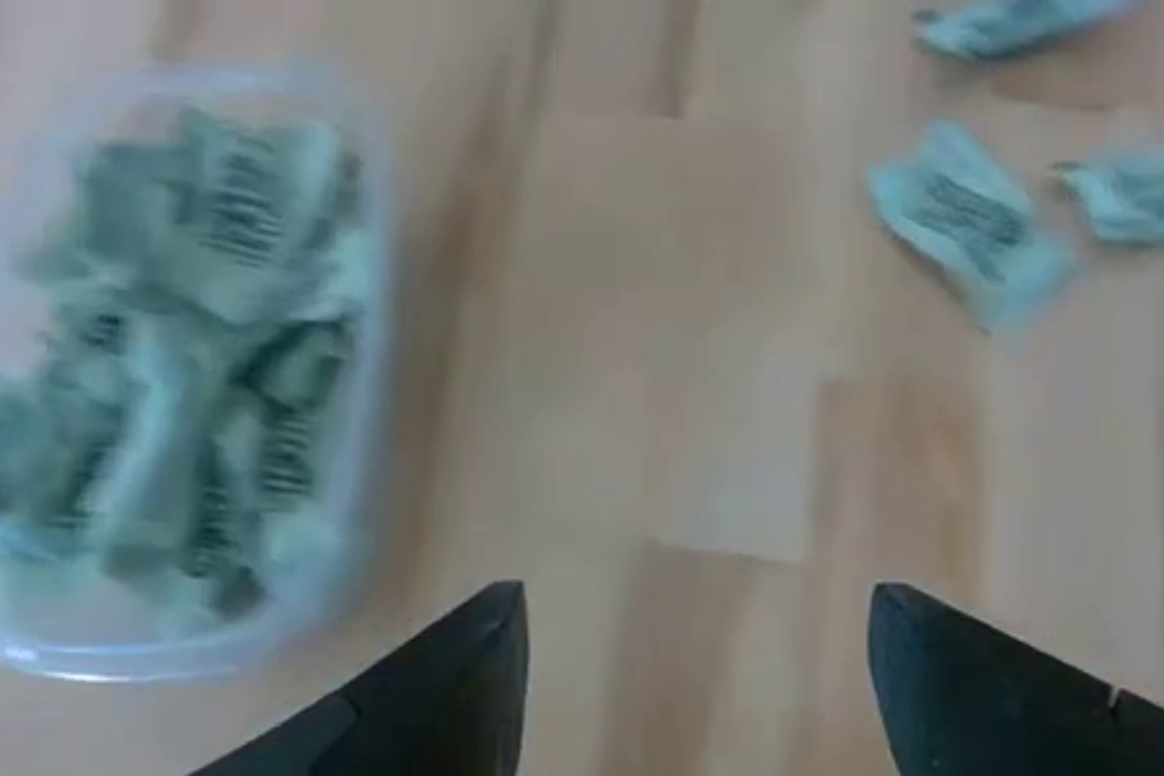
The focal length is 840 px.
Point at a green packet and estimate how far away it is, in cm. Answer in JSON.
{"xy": [955, 205], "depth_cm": 22.5}
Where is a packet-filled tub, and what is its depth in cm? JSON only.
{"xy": [156, 428], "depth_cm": 17.6}
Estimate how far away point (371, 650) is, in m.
0.209
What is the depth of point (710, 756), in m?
0.196
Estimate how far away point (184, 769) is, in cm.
20.5
